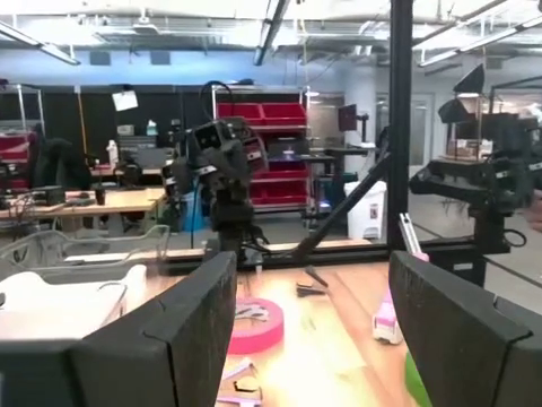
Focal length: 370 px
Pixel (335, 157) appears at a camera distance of 4.27 metres.
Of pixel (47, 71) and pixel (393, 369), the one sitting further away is pixel (47, 71).
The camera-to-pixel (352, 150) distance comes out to 4.27 metres.
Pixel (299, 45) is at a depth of 5.02 metres.
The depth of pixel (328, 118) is 4.66 metres.
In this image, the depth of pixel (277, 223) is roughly 4.44 metres.
